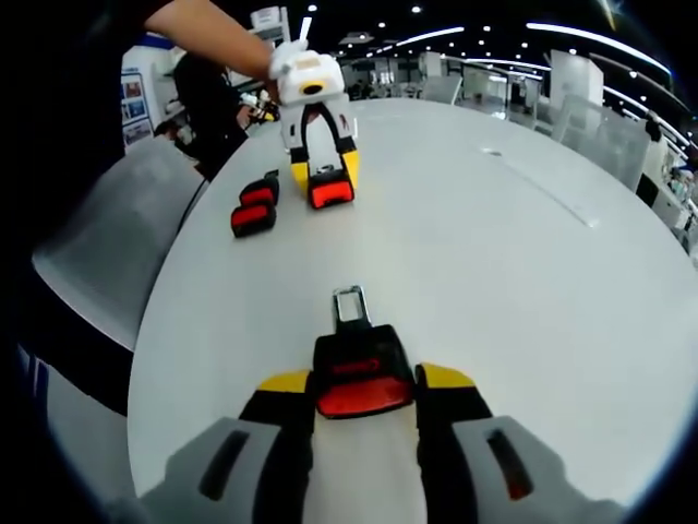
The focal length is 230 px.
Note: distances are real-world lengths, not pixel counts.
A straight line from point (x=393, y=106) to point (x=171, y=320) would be 124 cm long.
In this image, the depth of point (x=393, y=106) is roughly 96 cm.
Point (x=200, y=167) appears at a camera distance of 109 cm.
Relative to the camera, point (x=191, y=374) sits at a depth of 13 cm.
